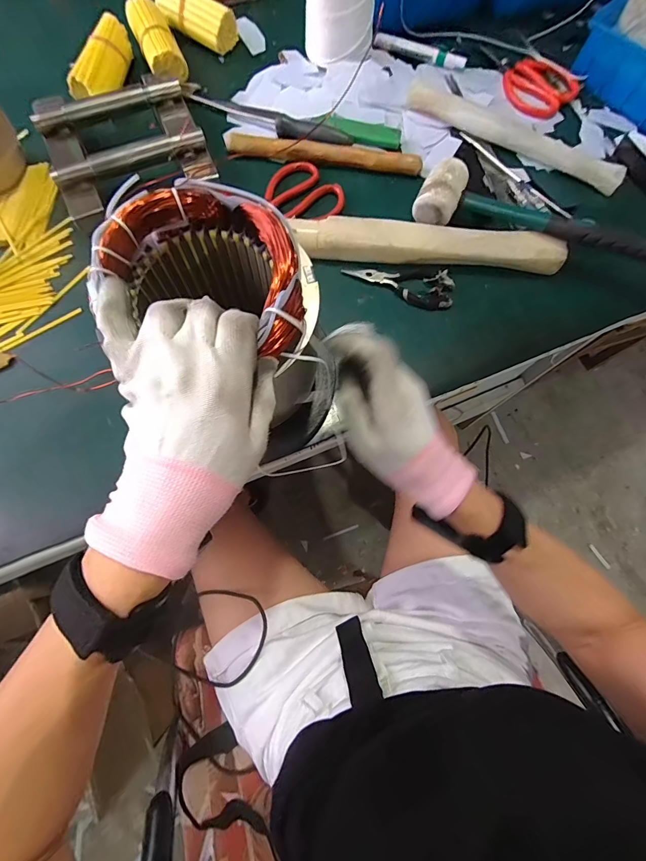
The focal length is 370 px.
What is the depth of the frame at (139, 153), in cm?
45.2
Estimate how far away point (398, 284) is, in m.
0.423
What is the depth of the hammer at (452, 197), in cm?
42.0
